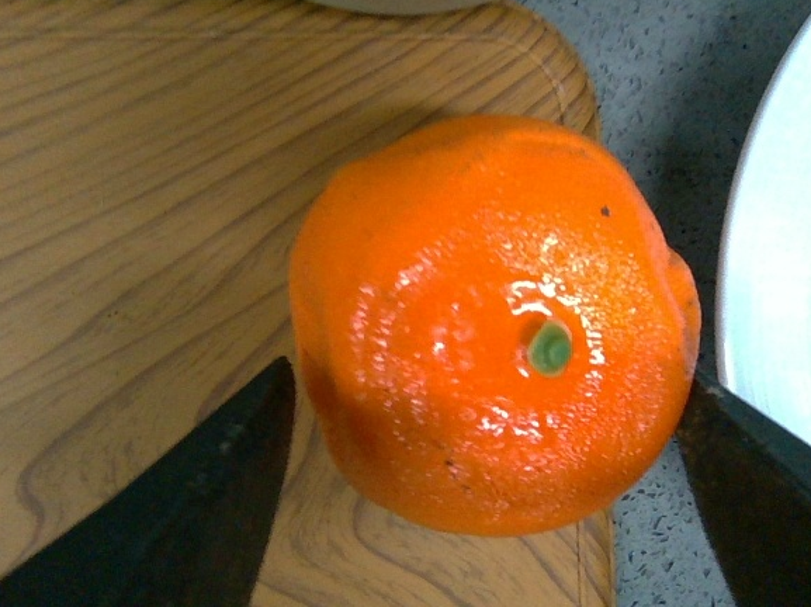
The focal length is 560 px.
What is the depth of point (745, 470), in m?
0.080
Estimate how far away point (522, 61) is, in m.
0.137
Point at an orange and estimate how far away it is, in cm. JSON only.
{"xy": [489, 319], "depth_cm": 7.9}
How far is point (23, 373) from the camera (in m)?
0.119
